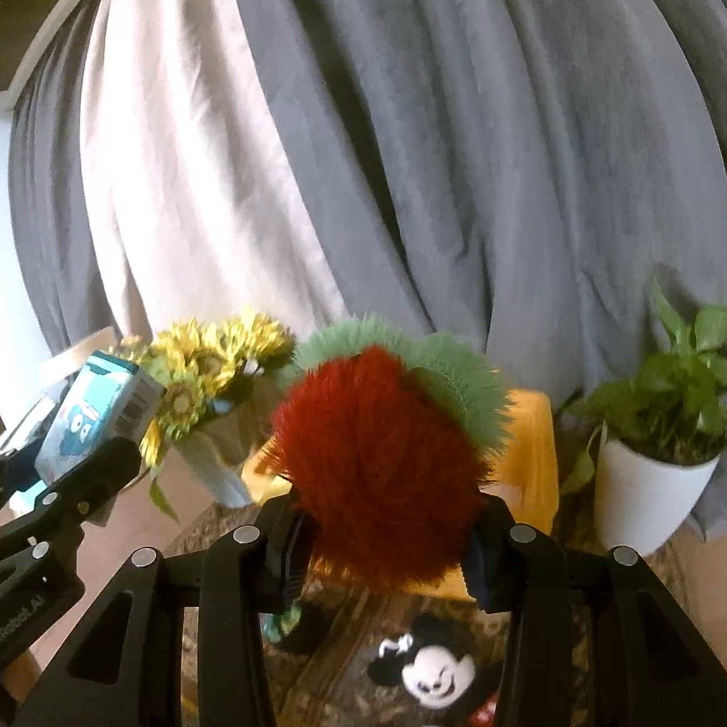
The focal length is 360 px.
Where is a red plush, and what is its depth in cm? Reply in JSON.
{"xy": [385, 474], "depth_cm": 7.9}
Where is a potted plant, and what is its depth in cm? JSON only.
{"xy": [666, 427], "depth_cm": 25.3}
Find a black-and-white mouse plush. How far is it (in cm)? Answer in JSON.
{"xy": [431, 660], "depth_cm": 21.0}
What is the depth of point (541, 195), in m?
0.29
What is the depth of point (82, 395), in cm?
11.6
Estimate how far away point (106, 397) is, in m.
0.11
